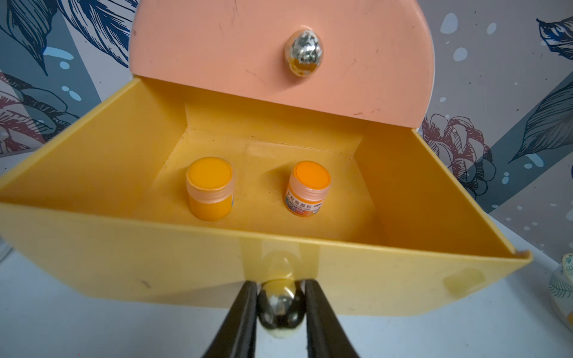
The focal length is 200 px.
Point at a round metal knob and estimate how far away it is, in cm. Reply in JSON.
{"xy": [303, 47], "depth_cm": 10.9}
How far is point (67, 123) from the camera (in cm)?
32.8
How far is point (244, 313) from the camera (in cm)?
7.3
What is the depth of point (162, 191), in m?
0.169
